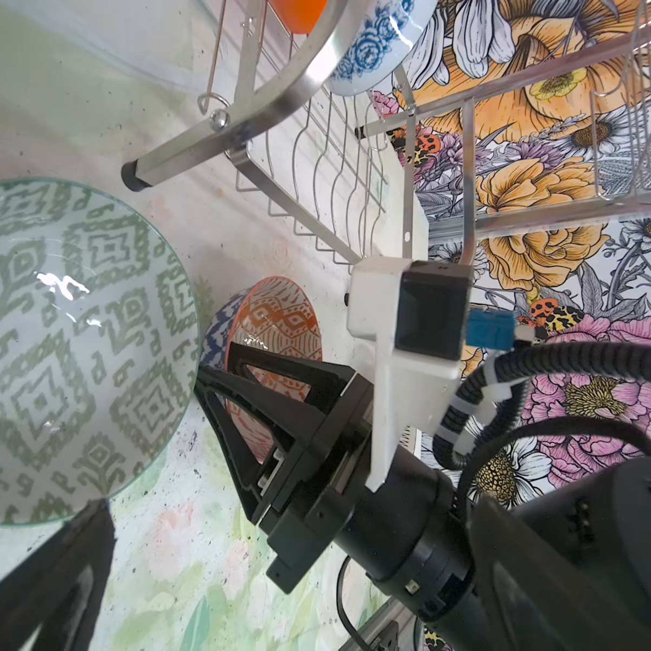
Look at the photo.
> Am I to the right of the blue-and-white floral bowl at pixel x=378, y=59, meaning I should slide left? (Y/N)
N.
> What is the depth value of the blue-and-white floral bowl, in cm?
About 28.2 centimeters.
